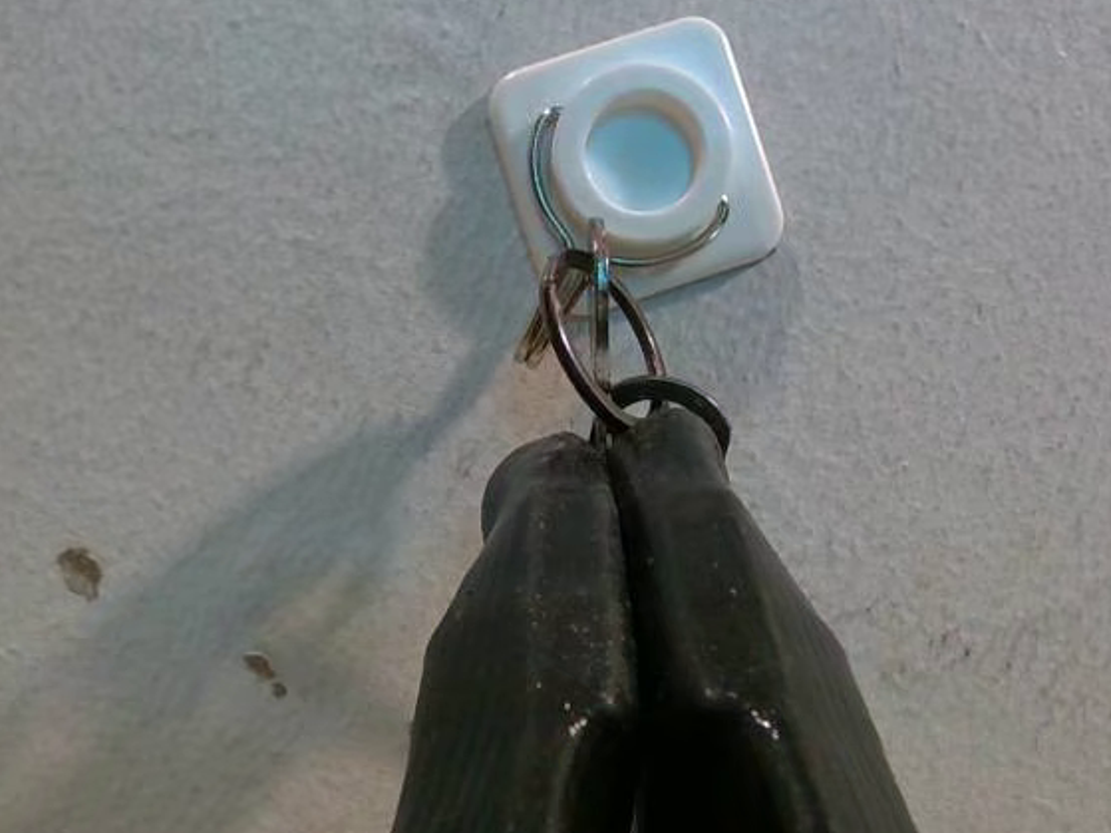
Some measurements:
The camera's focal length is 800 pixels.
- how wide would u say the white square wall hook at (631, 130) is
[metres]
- The real-world width of the white square wall hook at (631, 130) is close to 0.044 metres.
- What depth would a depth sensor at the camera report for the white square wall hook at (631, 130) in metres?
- The depth of the white square wall hook at (631, 130) is 0.137 metres.
